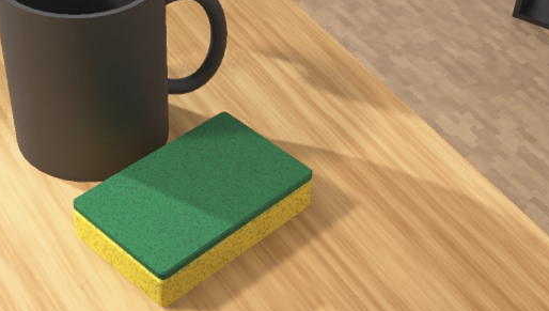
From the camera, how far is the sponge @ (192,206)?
543 millimetres
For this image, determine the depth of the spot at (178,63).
682 millimetres
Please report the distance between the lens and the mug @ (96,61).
538 millimetres
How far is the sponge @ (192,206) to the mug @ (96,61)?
91 millimetres
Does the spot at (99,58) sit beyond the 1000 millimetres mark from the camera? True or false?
false
